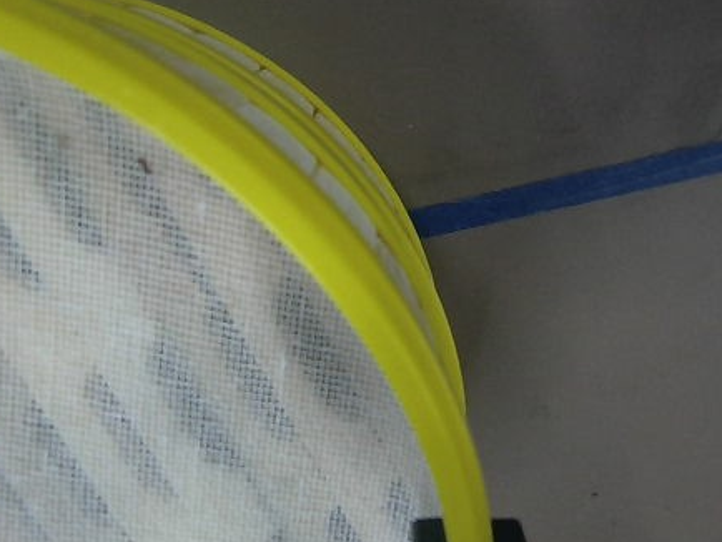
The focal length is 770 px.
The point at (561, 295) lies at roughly 0.244 metres from the camera.
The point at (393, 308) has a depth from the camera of 0.111 metres.
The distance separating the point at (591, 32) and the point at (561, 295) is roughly 0.080 metres.
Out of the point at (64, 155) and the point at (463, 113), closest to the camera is the point at (64, 155).
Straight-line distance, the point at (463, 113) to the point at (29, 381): 0.137 metres.
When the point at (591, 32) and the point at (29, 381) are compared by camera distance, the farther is the point at (591, 32).
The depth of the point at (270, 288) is 0.147 metres.
